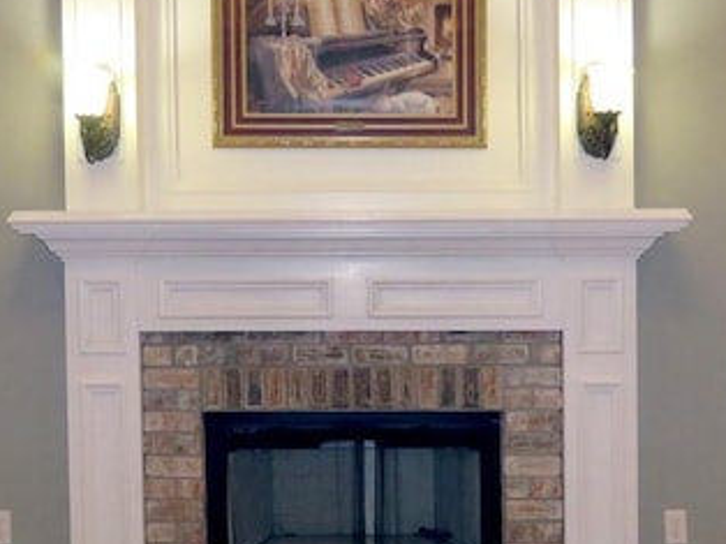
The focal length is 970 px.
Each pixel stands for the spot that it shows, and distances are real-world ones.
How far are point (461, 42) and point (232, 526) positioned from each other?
6.10 ft

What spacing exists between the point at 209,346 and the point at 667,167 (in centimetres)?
169

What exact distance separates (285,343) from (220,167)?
64 cm

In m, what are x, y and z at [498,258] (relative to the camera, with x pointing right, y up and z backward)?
(0.45, 0.05, -3.26)

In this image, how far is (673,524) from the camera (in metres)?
3.40

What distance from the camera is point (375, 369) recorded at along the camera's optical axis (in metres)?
3.30

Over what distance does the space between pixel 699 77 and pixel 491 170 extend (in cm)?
78

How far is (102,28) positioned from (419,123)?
1.10 m

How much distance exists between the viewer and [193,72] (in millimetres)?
3318

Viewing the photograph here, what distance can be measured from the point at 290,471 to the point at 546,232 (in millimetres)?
1234

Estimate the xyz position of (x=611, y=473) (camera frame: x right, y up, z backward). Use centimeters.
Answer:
(84, -68, -329)

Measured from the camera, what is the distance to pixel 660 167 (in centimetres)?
339

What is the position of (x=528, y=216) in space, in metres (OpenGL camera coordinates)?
(0.53, 0.18, -3.13)

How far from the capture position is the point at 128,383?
3247mm

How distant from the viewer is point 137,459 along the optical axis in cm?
325

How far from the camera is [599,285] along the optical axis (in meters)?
3.28

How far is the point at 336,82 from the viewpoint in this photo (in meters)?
3.33

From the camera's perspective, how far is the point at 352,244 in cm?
320
